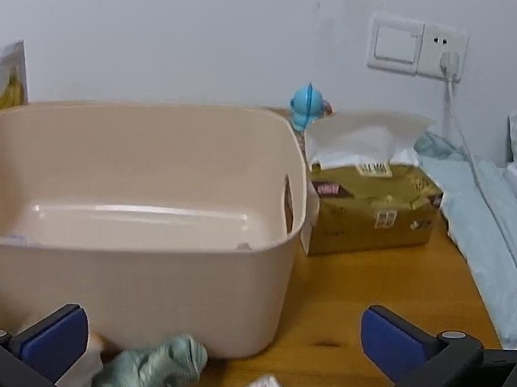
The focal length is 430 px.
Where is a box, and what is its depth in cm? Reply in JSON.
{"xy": [373, 205], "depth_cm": 37.5}
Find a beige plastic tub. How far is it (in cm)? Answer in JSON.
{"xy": [165, 218], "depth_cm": 43.6}
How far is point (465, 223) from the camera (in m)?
0.435
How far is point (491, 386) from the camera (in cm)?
7.7
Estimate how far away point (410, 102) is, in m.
0.683
